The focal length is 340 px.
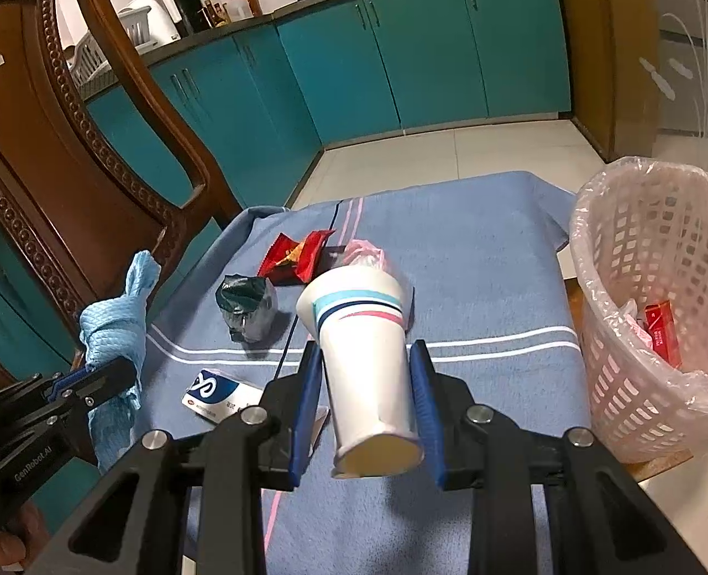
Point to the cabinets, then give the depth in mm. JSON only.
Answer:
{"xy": [417, 56], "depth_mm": 1200}

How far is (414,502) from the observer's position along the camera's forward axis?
181 millimetres

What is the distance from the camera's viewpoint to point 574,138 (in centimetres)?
111.8

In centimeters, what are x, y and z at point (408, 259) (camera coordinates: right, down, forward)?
(5.3, -2.8, 33.2)

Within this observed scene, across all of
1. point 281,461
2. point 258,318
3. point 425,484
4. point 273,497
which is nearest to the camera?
point 281,461

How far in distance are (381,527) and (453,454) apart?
0.158 meters

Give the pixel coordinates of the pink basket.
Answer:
[693, 305]

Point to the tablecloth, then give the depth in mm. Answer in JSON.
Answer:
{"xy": [484, 259], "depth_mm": 299}

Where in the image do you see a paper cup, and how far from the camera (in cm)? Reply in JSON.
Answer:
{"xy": [362, 348], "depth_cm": 11.2}

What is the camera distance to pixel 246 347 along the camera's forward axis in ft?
1.061

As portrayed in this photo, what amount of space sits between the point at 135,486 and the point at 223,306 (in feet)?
0.820

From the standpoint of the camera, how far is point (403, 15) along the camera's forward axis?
3.491 feet

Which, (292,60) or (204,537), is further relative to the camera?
(292,60)

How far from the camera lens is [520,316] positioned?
0.804 feet

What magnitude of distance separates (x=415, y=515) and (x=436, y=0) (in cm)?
155.3

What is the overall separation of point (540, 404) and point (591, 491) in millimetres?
169

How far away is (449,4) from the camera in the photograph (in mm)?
982

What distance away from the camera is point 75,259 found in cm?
25.2

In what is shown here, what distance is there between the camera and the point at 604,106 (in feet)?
2.852

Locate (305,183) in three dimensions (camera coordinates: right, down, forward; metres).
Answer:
(-0.221, -0.464, 1.476)

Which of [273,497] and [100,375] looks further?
[273,497]

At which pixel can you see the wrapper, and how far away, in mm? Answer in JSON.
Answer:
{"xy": [296, 248], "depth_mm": 346}
